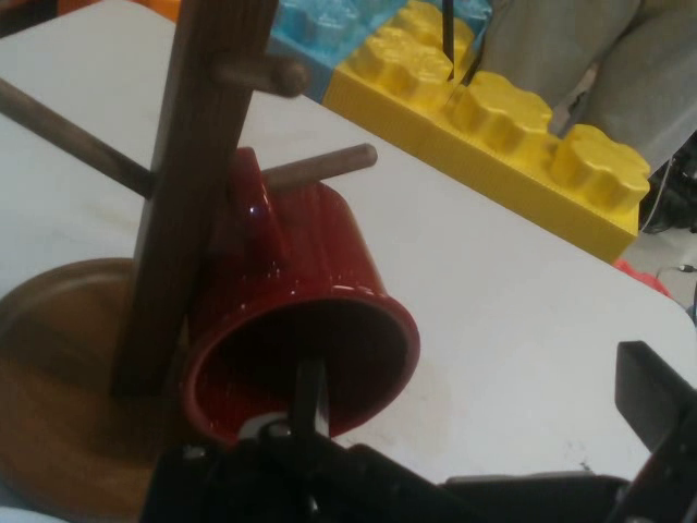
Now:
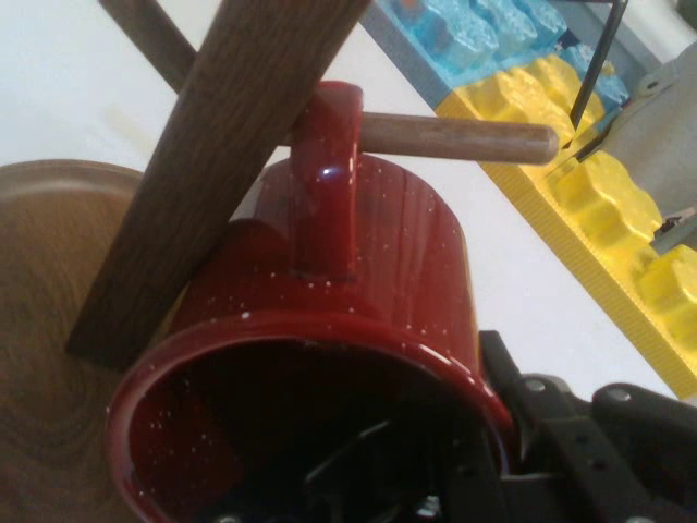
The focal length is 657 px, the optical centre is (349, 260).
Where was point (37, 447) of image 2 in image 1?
[121, 464]
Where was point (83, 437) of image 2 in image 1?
[149, 447]
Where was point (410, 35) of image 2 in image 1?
[280, 35]
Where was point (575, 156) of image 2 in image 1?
[462, 82]
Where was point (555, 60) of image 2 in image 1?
[415, 4]
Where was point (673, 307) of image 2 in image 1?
[585, 179]
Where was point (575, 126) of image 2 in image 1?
[451, 58]
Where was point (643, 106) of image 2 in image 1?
[501, 18]
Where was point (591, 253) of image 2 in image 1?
[502, 162]
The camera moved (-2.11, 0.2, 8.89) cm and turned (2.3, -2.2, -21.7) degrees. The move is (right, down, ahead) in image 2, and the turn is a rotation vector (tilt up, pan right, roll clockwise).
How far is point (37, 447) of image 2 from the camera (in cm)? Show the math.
Same point in image 1: (121, 464)
Lens distortion: small
Corrected for the turn = (121, 464) rotated by (-2.3, 2.2, 21.7) degrees = (83, 395)
Parallax in y = 395 − 447 = -52 px
Pixels from centre = 395 − 260 = 135 px
Depth = (focal length × move down − pixels from centre × move ahead) / parallax = (657 × 0.2 − 135 × 8.89) / (-52) = (131.4 − 1200.15) / (-52) = -1068.75 / (-52) = 20.6 cm
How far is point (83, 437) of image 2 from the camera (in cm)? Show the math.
Same point in image 1: (149, 447)
Lens distortion: small
Corrected for the turn = (149, 447) rotated by (-2.3, 2.2, 21.7) degrees = (114, 390)
Parallax in y = 390 − 437 = -47 px
Pixels from centre = 390 − 260 = 130 px
Depth = (focal length × move down − pixels from centre × move ahead) / parallax = (657 × 0.2 − 130 × 8.89) / (-47) = (131.4 − 1155.7) / (-47) = -1024.3 / (-47) = 21.8 cm
